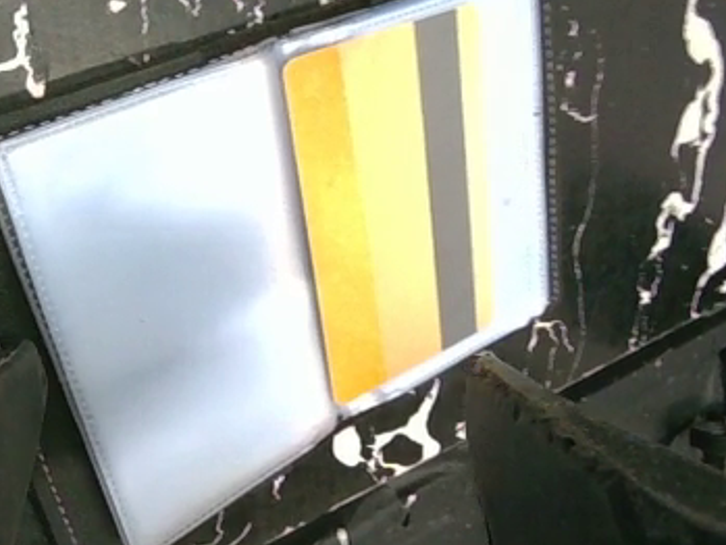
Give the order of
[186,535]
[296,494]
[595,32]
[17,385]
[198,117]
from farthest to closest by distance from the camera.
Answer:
[595,32], [296,494], [186,535], [198,117], [17,385]

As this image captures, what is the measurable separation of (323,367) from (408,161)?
0.170 ft

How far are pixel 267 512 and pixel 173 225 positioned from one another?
8.9cm

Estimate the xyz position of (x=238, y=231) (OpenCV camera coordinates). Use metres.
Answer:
(-0.026, -0.008, 0.167)

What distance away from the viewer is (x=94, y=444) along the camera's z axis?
15.6cm

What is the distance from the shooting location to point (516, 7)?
0.652ft

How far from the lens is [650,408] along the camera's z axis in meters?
0.330

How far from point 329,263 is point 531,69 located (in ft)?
0.239

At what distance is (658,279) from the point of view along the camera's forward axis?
29.9cm

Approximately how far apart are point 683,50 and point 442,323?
125 mm

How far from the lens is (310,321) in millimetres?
186

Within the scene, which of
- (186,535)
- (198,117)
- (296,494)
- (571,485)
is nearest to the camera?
(571,485)

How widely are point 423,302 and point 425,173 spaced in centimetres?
3.3

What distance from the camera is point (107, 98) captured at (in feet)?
0.475

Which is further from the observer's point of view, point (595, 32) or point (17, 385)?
point (595, 32)

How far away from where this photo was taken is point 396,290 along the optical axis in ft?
0.657

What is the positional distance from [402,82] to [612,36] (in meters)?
0.089

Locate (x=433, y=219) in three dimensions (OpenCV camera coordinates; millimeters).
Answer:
(17, -13, 201)

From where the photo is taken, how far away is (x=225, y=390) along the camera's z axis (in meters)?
0.175

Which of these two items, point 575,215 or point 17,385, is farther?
point 575,215

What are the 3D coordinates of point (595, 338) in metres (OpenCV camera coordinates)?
(0.077, 0.022, 0.285)

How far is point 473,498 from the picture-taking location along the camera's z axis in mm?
273

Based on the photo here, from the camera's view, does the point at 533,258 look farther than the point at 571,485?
Yes
